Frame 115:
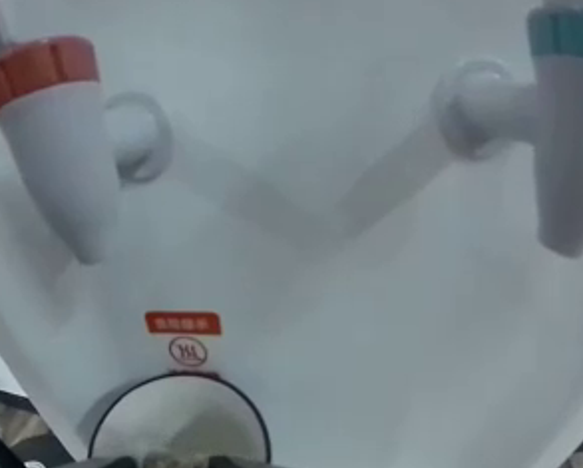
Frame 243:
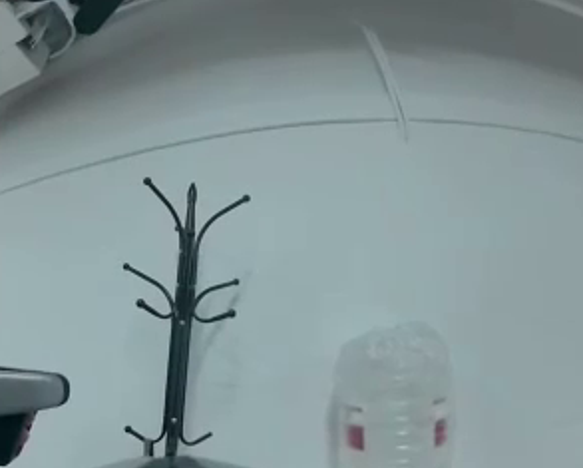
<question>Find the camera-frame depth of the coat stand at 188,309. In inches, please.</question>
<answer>28.0</answer>
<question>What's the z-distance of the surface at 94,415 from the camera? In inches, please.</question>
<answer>29.8</answer>
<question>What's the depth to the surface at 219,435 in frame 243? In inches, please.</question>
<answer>30.2</answer>
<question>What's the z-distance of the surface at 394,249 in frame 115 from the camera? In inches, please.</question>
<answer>4.5</answer>
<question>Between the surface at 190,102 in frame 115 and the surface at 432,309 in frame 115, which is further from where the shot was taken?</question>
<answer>surface at 432,309 in frame 115</answer>
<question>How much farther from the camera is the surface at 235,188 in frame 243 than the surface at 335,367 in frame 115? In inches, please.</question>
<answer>39.4</answer>
